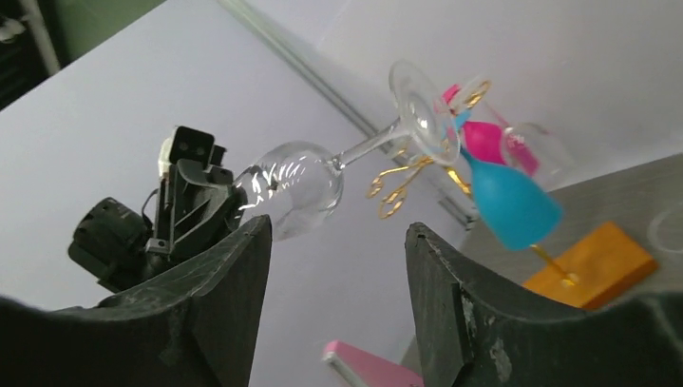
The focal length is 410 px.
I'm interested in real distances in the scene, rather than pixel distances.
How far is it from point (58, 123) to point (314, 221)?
2.355ft

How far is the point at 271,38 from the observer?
984mm

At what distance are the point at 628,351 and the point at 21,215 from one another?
910 millimetres

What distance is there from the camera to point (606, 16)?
59.4 cm

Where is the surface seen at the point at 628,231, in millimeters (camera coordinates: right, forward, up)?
(431, 610, -57)

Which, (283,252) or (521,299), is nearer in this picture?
(521,299)

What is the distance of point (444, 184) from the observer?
110.8 cm

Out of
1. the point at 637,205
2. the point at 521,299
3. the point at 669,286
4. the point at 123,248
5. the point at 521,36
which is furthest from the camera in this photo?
the point at 521,36

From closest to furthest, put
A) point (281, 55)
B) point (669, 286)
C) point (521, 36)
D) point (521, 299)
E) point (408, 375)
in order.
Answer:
point (521, 299) < point (669, 286) < point (521, 36) < point (408, 375) < point (281, 55)

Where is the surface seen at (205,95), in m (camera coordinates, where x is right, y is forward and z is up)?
(-0.304, 0.914, 0.219)

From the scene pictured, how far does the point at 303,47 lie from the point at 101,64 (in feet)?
1.455

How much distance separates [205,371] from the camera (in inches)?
3.34

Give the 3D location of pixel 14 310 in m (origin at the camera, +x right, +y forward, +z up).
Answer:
(-0.032, 0.040, -0.011)

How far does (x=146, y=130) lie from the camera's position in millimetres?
846

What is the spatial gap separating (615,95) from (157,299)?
792mm

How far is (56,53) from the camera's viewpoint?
1.877m

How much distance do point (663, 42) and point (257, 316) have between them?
70.8 centimetres

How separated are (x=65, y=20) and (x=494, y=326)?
2.087 m

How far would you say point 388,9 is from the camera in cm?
79.3

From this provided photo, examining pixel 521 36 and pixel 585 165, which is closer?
pixel 521 36

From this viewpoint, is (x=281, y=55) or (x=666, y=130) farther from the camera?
(x=281, y=55)

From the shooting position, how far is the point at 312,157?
298 mm

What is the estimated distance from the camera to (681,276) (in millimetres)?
500
